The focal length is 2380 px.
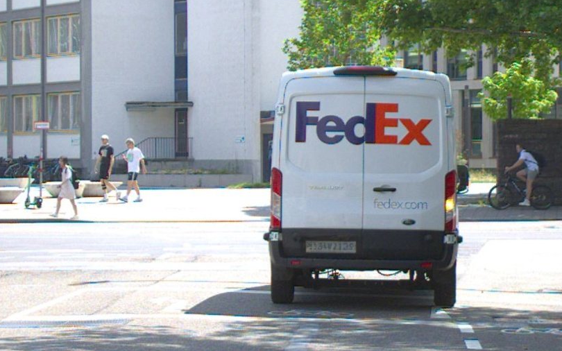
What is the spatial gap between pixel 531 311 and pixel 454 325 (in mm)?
2949

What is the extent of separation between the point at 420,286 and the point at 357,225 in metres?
1.37

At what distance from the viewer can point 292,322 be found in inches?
900

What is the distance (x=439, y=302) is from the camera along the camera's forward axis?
87.1 ft

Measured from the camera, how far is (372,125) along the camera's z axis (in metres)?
24.7

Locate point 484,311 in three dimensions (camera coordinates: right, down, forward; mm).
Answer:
(2174, 1434, 25367)

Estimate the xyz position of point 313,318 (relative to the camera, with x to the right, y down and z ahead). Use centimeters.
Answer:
(31, 139, 2333)

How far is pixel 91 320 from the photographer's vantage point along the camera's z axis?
23.1m

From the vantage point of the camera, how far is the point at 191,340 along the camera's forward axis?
20.2m

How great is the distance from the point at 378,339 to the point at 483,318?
11.2 ft

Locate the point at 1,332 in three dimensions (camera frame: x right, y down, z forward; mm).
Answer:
(-2464, 1378, 20926)

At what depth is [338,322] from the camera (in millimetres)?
22869

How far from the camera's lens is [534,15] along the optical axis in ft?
228

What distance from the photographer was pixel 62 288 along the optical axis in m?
28.5

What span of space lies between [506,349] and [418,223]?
15.0ft

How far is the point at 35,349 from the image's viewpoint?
19174mm
